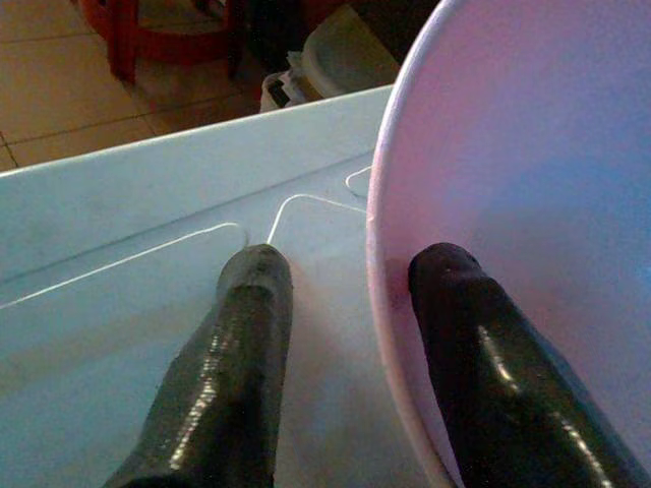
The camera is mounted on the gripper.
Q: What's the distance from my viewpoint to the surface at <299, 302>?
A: Looks like 10.8 cm.
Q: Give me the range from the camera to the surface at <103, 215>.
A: That's 9.9 cm.
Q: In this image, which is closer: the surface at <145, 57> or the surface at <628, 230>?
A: The surface at <628, 230> is closer to the camera.
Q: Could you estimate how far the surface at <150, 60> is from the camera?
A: 94.8 cm.
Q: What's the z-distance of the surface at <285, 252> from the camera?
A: Its depth is about 11.5 cm.
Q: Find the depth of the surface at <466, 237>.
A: It's about 11.5 cm away.
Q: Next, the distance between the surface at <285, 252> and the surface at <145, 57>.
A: Best guess: 101.0 cm.
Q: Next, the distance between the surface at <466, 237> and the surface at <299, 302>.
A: It's about 5.0 cm.
